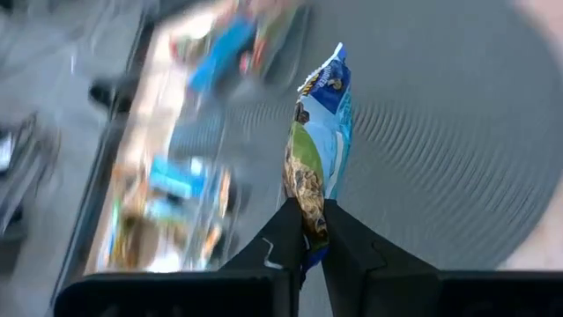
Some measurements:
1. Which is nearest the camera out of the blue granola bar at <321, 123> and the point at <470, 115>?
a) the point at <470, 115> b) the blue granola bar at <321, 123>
b)
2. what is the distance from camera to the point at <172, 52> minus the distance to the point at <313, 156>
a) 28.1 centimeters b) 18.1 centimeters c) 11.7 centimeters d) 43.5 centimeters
a)
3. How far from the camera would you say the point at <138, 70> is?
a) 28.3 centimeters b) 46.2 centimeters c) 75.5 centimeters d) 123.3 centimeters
b)
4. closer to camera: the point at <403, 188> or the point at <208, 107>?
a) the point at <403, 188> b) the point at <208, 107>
a)
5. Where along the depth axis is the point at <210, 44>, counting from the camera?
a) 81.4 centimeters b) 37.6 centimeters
b)
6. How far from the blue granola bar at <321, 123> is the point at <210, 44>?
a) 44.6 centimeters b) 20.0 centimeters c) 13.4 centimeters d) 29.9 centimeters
d)
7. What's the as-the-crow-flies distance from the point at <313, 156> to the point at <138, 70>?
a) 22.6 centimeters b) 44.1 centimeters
b)
